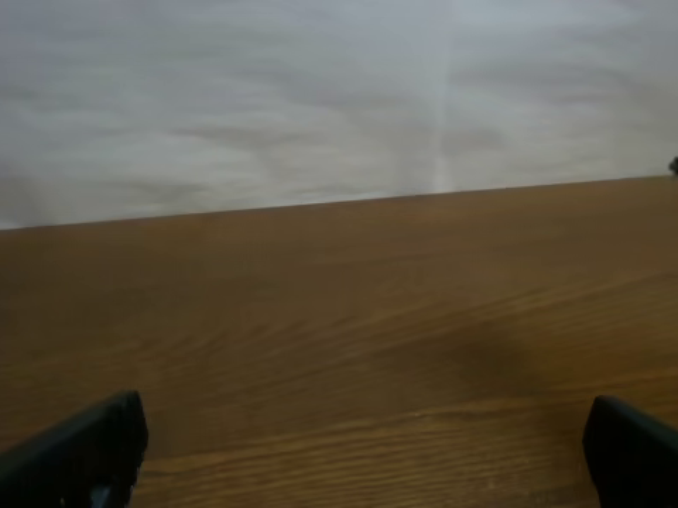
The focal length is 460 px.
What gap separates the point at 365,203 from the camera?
65.0 centimetres

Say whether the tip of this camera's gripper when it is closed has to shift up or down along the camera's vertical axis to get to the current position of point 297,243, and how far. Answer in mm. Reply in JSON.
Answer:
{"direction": "up", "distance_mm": 49}

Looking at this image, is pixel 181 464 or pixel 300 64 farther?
pixel 300 64

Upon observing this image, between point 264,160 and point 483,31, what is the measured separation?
0.328 meters

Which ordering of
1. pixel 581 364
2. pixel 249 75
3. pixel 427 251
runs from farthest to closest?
pixel 249 75
pixel 427 251
pixel 581 364

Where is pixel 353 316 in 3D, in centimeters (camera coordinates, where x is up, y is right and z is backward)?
(-5.8, 1.4, -42.1)

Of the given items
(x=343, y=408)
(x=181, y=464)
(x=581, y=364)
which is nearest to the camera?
(x=181, y=464)

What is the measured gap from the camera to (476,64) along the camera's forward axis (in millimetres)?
596

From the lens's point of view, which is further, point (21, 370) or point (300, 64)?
point (300, 64)

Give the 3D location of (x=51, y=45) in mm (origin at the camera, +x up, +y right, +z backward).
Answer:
(226, -311, -507)

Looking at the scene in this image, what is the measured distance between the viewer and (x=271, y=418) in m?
0.322

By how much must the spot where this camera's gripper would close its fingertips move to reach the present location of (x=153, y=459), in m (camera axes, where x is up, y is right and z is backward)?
(-0.095, -0.123, -0.199)

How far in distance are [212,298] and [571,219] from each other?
0.464m

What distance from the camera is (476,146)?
65.4 cm

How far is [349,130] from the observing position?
61.3 cm

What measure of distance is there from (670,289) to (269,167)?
48.8 centimetres

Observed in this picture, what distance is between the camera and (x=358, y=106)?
0.599 metres

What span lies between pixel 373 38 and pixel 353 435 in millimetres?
465

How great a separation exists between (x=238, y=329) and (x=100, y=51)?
35.8 cm

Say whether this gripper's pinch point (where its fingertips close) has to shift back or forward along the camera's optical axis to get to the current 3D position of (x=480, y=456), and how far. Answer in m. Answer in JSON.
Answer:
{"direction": "forward", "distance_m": 0.193}

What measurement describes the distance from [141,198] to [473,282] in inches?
17.13

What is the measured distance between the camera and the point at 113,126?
0.560 m

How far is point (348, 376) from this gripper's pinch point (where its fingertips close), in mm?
267

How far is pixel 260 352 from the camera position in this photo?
38.3 cm

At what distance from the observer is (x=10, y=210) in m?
0.589

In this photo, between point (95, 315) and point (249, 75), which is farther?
point (249, 75)

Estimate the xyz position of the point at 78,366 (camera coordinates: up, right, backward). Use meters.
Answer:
(-0.090, -0.208, -0.374)
